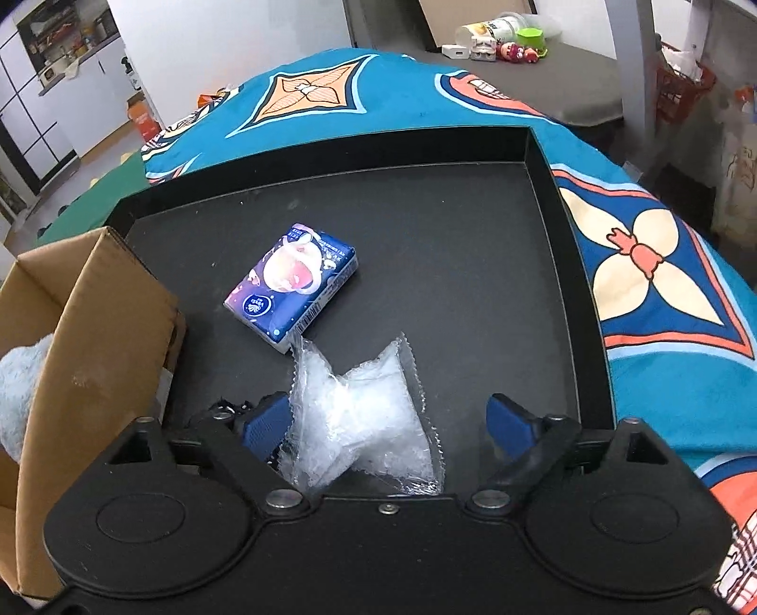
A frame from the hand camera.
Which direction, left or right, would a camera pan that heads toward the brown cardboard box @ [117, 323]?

left

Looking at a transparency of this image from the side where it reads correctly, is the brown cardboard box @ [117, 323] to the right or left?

left

